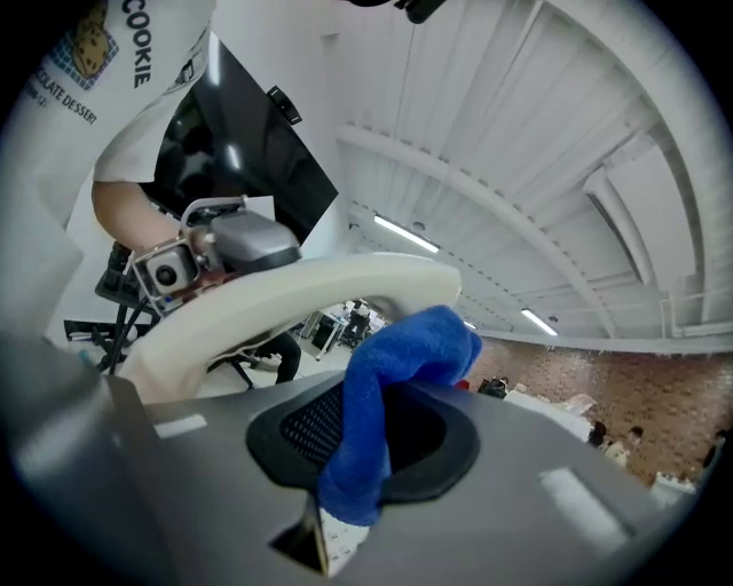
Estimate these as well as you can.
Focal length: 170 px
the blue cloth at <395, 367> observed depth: 8.0 centimeters
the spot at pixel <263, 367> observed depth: 159.8 centimeters
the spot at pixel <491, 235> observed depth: 217.9 centimeters
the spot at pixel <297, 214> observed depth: 98.0 centimeters
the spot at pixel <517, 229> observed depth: 160.1 centimeters
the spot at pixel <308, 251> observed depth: 287.8 centimeters
